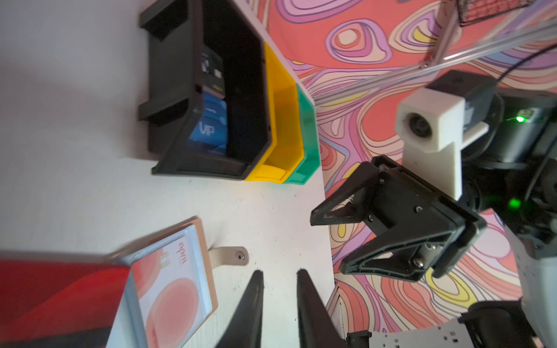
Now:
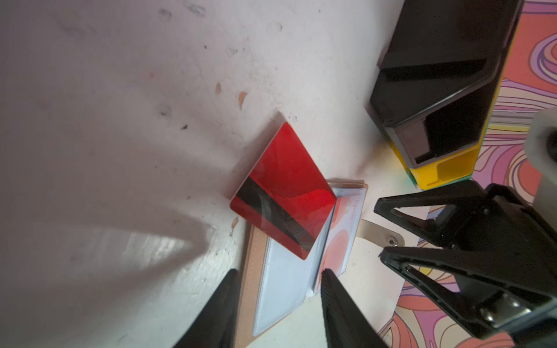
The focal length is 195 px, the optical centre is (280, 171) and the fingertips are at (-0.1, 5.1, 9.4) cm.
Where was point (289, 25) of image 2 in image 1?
out of view
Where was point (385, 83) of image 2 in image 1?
[158, 128]
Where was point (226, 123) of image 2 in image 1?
out of view
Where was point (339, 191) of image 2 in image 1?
[132, 256]
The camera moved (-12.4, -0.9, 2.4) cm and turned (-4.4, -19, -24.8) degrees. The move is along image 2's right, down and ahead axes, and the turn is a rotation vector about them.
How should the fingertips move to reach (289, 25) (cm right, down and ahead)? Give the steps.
In image 1: out of view, so can't triangulate
Depth by eye ≈ 10.2 cm
Right of the camera ≈ 0.5 cm
Down from the camera ≈ -7.1 cm
Offset = (right, down, depth) − fingertips = (0.5, -7.1, 10.2) − (-0.1, 5.1, 9.4) = (0.6, -12.2, 0.8) cm
Would closing now pinch that exact spot? no
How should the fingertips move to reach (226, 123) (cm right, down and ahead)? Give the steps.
In image 1: out of view, so can't triangulate
Depth by eye ≈ 9.2 cm
Right of the camera ≈ -2.5 cm
Down from the camera ≈ -2.1 cm
Offset = (right, down, depth) − fingertips = (-2.5, -2.1, 9.2) − (-0.1, 5.1, 9.4) = (-2.4, -7.2, -0.2) cm
Would closing now pinch that exact spot? no
